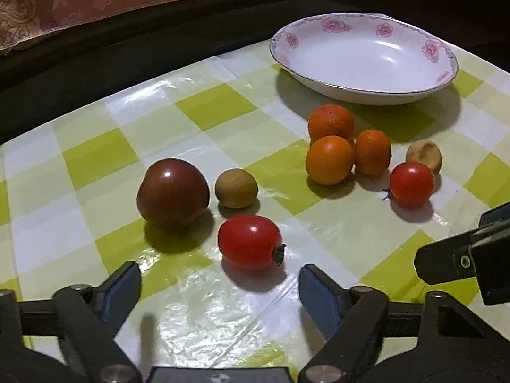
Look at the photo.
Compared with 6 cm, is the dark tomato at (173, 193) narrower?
Yes.
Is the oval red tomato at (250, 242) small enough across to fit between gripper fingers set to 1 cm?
No.
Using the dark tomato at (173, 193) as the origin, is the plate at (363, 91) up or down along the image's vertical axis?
Up.
